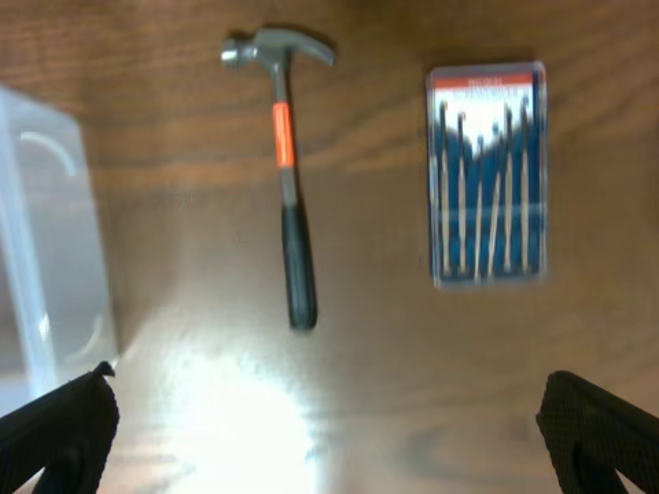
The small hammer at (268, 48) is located 0.233 m from the end effector's fingertips.
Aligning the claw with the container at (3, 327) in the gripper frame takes 0.209 m to the left and 0.096 m down.
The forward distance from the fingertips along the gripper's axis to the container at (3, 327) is 0.164 m.
